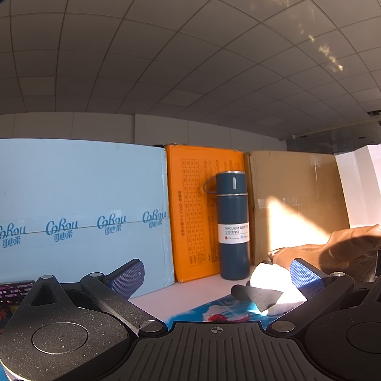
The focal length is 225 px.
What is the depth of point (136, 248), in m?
0.358
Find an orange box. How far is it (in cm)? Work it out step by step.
Pixel: (195, 215)
Edge pixels: (204, 147), (211, 274)
Span in pixels = √((211 - 204)² + (274 - 147)²) = 127 px
Actual span ≈ 27.4 cm
Depth = focal length × actual span / span in pixels = 225 × 27.4 / 127 = 48.5 cm
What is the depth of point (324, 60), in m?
2.132
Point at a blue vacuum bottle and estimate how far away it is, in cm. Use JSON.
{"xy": [233, 224], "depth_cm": 42.9}
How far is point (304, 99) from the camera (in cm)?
331.5
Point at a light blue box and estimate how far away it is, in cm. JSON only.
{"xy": [66, 215], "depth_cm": 27.1}
